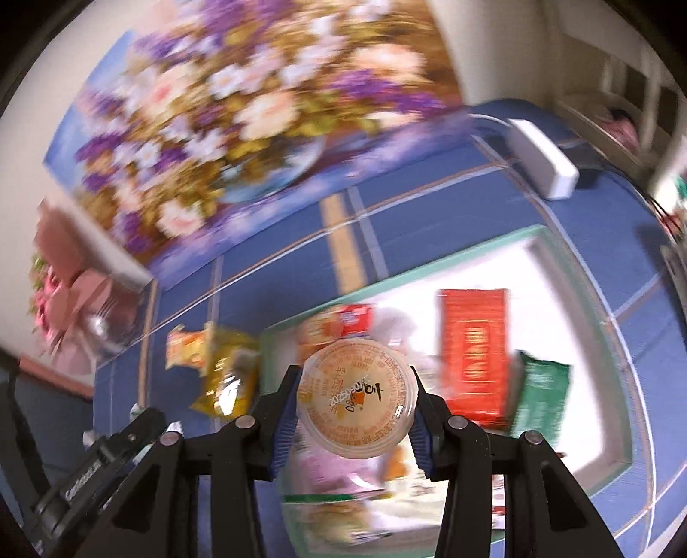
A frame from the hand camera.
Q1. Find a red packet. Give the pixel, then the depth in cm. It may not be in the frame, in which case answer missing.
A1. 472,347, 19.0 centimeters

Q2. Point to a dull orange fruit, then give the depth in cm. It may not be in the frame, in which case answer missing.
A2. missing

Q3. How far off is the spot at 451,398 from the spot at 468,173, in cm?
A3. 26.3 centimeters

Q4. From this vantage point, how far off is the tray at 571,300, in cm? It may not be in the frame, in which case answer missing.
A4. 17.1 centimeters

Q5. Point to a white box. It may not be in the frame, in which case answer missing.
A5. 543,161

